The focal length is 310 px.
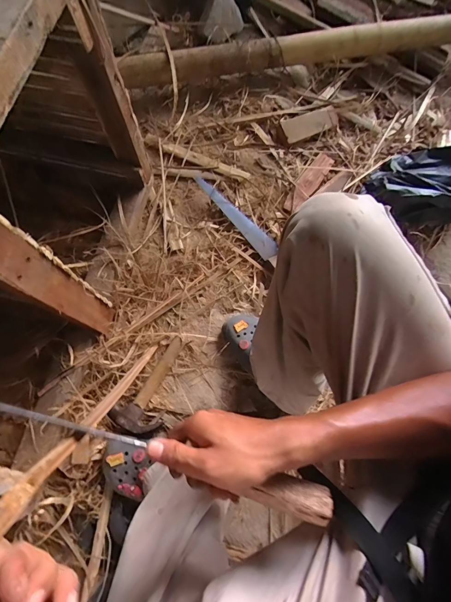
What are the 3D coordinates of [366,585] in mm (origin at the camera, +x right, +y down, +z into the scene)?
(128, 257, 281)

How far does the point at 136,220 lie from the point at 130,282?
0.519 feet

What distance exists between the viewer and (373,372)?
351 millimetres

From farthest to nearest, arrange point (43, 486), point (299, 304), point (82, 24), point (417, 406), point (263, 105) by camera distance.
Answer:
point (263, 105) → point (43, 486) → point (82, 24) → point (299, 304) → point (417, 406)

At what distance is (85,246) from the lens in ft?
2.42

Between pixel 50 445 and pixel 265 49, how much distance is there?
3.557 ft

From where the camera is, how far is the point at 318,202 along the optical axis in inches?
13.61

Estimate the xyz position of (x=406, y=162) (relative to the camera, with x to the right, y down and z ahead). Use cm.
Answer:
(50.3, -38.4, 86.2)

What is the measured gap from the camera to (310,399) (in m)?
0.61

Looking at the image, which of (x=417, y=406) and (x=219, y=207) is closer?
(x=417, y=406)

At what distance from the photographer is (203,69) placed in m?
0.86

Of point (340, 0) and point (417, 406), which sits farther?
point (340, 0)

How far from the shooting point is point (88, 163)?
2.439ft

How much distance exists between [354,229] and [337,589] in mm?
344

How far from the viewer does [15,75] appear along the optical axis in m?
0.35

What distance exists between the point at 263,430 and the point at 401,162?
35.54 inches

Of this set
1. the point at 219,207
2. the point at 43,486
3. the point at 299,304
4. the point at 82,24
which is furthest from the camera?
the point at 219,207

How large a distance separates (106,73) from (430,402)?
0.65 meters

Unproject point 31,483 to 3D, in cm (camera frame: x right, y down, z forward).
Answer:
(-13.8, 12.9, 22.0)

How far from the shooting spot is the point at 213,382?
708 millimetres

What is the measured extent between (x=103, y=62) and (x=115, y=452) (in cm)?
67.9

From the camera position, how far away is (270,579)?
0.31 metres

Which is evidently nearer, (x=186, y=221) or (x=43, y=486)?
(x=43, y=486)
